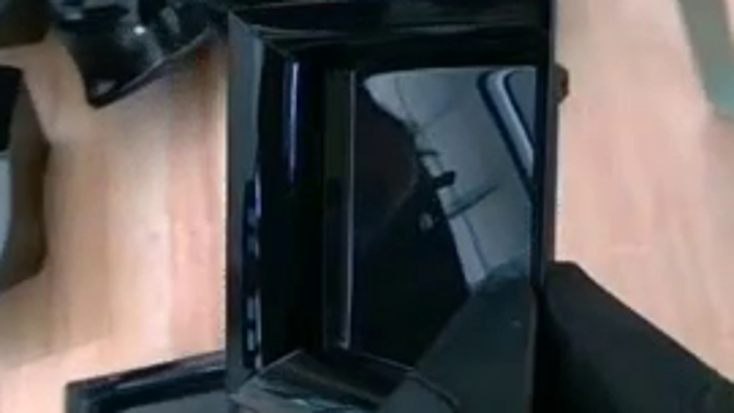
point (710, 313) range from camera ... 22.4 centimetres
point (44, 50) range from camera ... 35.9 centimetres
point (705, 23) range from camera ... 20.4 centimetres
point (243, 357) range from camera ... 13.1 centimetres
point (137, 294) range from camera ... 30.6 centimetres
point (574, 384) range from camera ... 8.1 centimetres
